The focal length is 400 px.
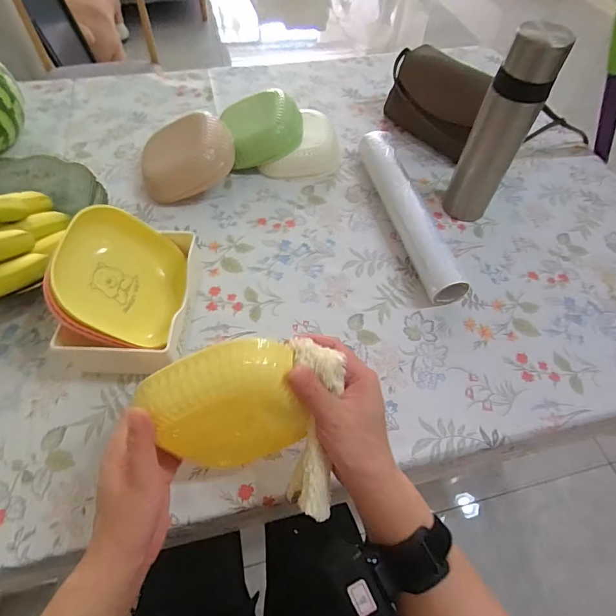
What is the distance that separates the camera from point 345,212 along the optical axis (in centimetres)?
59.4

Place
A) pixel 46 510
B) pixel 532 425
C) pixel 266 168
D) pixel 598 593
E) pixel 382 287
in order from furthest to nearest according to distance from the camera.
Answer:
pixel 598 593 > pixel 266 168 > pixel 382 287 > pixel 532 425 > pixel 46 510

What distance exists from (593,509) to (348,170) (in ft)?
3.728

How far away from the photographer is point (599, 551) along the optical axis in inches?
41.25

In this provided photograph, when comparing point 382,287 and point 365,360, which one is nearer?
point 365,360

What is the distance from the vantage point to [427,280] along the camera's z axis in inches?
19.79

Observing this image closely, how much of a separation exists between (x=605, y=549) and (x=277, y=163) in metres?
1.276

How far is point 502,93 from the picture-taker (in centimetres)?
46.0

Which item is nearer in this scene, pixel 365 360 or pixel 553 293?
pixel 365 360

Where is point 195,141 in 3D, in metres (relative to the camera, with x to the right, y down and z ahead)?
(-0.157, -0.231, 0.551)

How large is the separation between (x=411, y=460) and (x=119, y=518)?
0.869ft

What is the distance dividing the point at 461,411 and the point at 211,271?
0.347 meters

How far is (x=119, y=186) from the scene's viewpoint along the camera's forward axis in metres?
0.600

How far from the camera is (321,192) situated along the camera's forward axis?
2.027ft

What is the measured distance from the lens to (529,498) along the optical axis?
1065 mm

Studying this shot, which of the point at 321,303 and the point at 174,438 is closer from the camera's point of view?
the point at 174,438

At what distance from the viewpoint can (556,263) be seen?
557mm

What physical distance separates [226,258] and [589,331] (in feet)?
1.557

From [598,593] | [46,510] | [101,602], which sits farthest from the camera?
[598,593]

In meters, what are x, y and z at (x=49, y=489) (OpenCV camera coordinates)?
(-0.244, 0.171, 0.373)

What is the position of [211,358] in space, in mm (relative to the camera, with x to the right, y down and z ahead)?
(-69, 36, 284)

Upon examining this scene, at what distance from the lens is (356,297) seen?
51.2 centimetres

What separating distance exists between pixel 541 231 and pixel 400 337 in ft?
1.014
